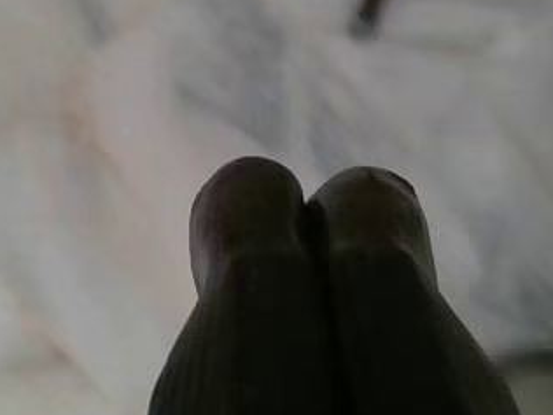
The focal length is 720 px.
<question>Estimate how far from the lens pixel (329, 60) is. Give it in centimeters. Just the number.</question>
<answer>65.6</answer>
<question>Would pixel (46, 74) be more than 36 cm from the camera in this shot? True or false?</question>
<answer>True.</answer>
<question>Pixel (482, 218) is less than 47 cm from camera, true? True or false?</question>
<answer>False.</answer>
